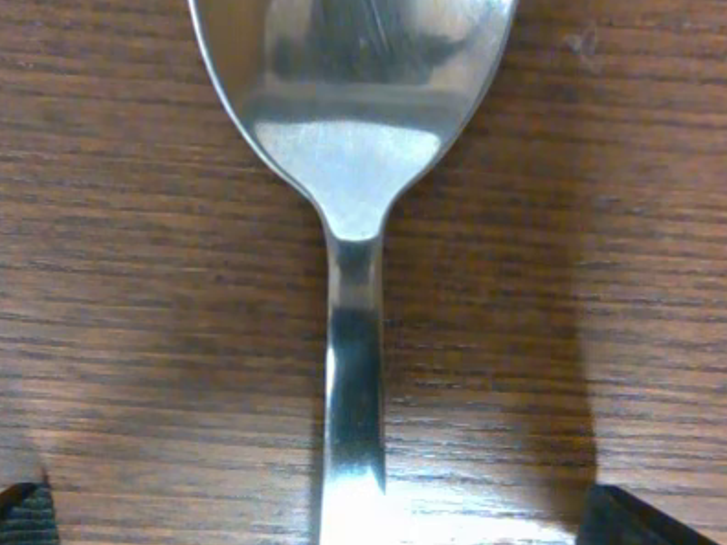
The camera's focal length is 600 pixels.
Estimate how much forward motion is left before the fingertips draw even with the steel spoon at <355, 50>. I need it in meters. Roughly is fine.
The steel spoon at <355, 50>: 0.01 m.
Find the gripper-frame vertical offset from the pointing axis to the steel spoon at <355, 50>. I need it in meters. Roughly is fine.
It's 0.07 m up in the gripper's frame.
